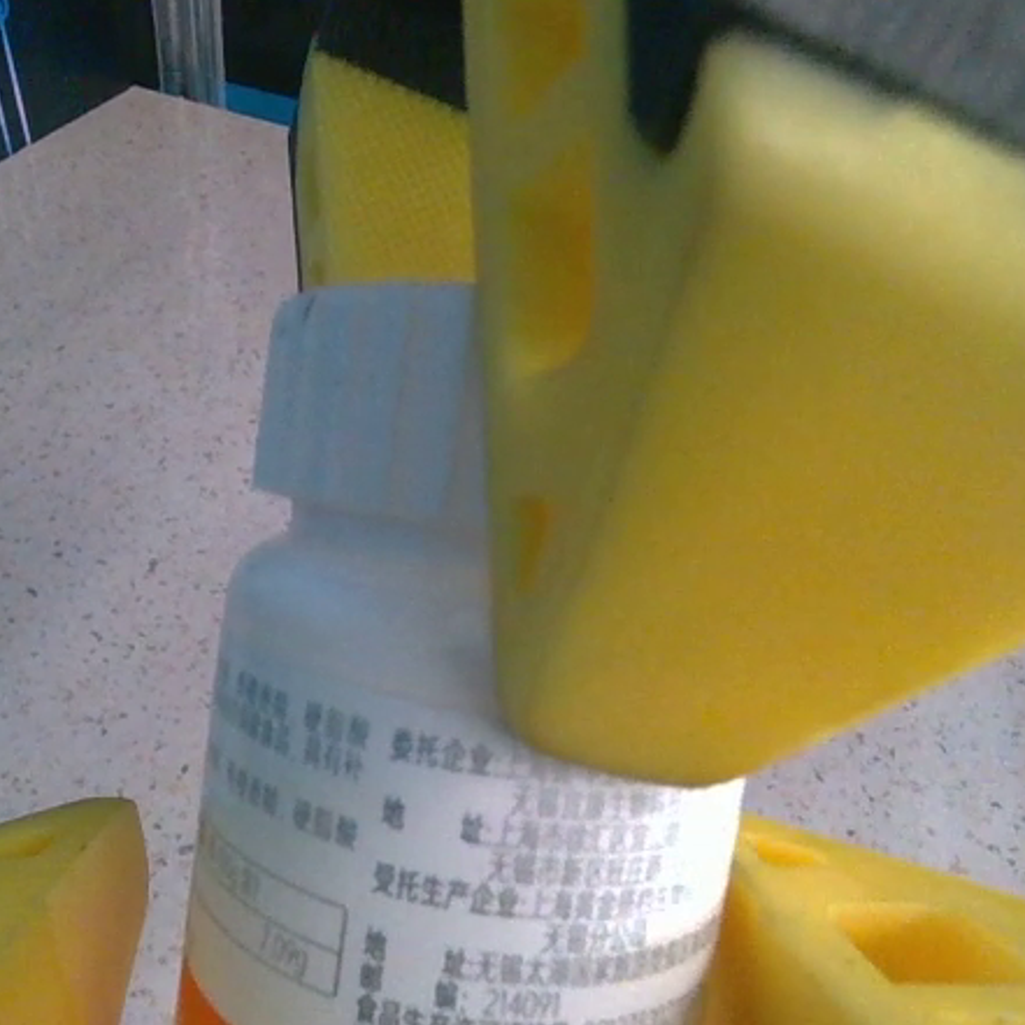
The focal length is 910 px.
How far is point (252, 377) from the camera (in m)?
0.452
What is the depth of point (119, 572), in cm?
36.0
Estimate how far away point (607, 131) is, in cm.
3.6
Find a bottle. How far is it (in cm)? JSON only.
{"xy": [435, 900], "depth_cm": 5.7}
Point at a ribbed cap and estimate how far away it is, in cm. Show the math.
Pixel: (373, 417)
Edges: (369, 284), (369, 512)
Size in pixels = 512 - 284 = 228 px
Actual size ≈ 1.5 cm
Distance from the camera = focal length · actual size / size in pixels = 910 · 1.5 / 228 = 6.0 cm
